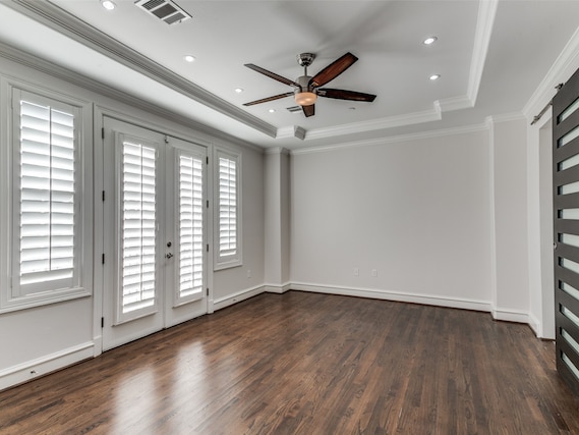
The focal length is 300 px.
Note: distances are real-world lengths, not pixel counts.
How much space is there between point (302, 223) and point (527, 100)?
3829mm

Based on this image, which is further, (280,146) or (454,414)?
(280,146)

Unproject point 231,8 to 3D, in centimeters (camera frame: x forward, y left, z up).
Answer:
(219, 42, 153)

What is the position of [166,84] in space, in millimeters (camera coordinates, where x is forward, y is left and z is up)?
(3096, 1268, 1377)

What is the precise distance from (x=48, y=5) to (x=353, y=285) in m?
5.11

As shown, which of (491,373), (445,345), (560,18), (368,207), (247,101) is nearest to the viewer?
(560,18)

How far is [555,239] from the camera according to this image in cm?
264

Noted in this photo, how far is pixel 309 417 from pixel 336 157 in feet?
14.2

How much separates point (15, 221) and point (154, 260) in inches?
55.4

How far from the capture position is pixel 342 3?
2.13m

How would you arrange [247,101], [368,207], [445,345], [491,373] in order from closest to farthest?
[491,373], [445,345], [247,101], [368,207]

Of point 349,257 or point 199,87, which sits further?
point 349,257

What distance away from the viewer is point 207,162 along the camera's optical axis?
452 cm

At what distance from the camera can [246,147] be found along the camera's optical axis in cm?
541

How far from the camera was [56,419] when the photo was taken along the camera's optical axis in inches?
83.0

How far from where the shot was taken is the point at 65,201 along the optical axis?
2.82 m

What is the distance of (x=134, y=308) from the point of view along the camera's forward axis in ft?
11.3

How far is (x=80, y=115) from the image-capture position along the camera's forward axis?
9.74 ft

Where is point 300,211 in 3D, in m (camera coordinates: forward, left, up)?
(5.91, -0.23, 0.12)

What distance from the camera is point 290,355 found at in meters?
3.07

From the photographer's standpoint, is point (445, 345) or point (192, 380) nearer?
point (192, 380)

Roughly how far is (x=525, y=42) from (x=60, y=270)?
4470 millimetres

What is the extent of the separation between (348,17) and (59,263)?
3270 mm
